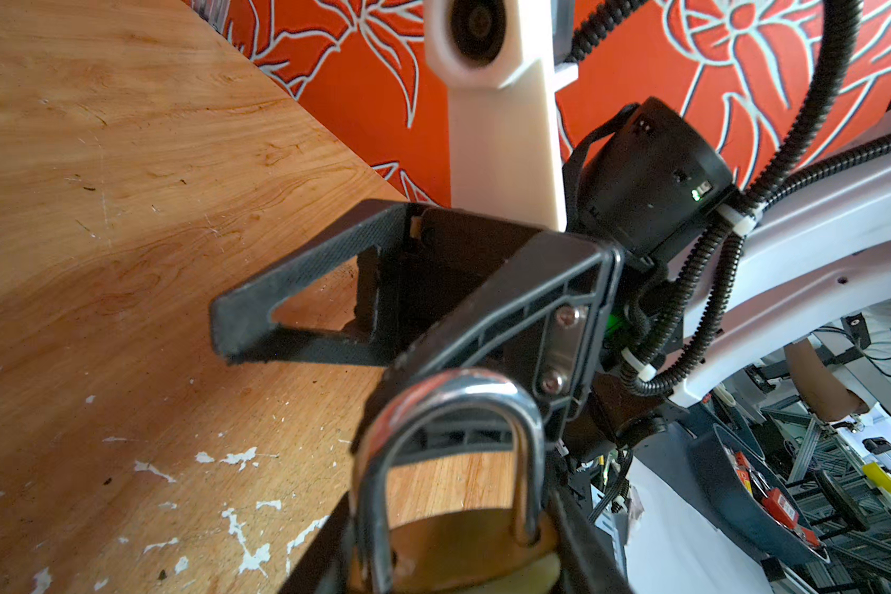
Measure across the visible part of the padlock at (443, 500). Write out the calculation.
Physical size ≈ 4.0 cm
Edge pixels: (349, 499), (542, 502)
Apparent size = √((542 - 349)² + (502 - 499)²) = 193 px
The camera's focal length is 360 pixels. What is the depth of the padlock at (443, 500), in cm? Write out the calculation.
Depth = focal length × physical size / apparent size = 360 × 4.0 / 193 = 7.5 cm
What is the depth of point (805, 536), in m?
0.592
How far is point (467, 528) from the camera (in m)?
0.082
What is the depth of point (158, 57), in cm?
41.4
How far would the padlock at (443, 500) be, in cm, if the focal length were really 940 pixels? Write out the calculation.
Depth = focal length × physical size / apparent size = 940 × 4.0 / 193 = 19.5 cm
